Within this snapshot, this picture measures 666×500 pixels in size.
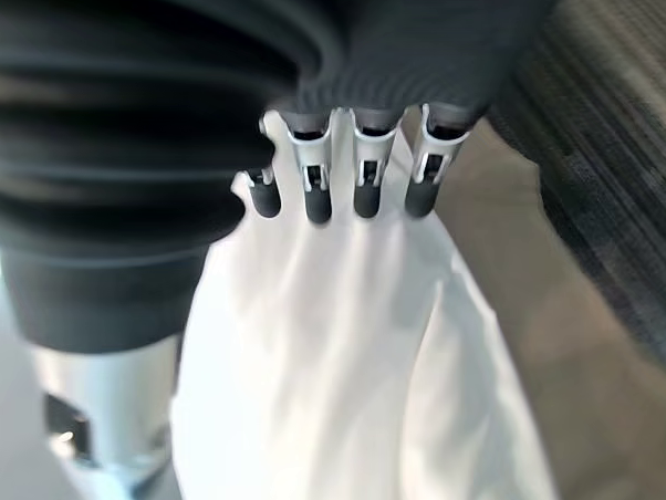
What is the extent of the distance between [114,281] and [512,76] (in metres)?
0.717

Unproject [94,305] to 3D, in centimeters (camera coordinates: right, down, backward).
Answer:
(-4.2, 1.0, -6.0)

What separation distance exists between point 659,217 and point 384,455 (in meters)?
0.524

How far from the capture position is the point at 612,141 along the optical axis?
52.7cm

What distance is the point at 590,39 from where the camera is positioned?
1.752 ft

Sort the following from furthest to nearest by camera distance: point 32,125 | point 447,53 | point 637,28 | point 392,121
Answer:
point 637,28
point 392,121
point 447,53
point 32,125

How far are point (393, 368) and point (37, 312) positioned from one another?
196 millimetres

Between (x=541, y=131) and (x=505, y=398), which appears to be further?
(x=541, y=131)

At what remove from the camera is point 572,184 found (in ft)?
1.871

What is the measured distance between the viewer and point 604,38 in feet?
1.707

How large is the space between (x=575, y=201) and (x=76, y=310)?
0.665 m

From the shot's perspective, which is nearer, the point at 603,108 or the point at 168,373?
the point at 168,373

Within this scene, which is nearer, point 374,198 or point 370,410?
point 374,198

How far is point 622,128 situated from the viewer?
51.7cm

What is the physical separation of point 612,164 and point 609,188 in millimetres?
34

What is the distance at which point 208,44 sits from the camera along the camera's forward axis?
50mm

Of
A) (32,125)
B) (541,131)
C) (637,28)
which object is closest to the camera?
(32,125)

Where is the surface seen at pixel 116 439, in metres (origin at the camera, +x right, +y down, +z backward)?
(-0.048, 0.042, -0.073)

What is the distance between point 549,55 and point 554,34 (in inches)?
1.13

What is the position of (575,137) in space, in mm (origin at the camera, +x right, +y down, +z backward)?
(366, -168, -561)

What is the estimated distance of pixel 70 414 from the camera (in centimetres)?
6.8

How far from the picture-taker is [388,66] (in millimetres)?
71

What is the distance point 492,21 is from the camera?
64 millimetres
